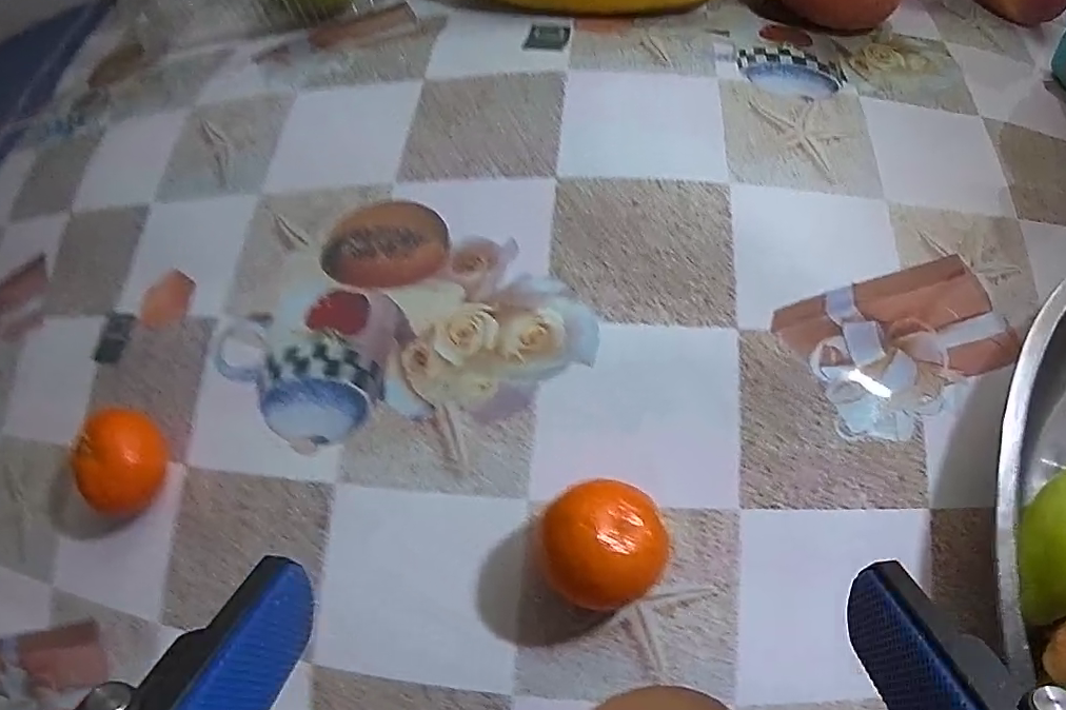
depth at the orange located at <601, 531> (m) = 0.165
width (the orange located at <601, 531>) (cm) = 3.5
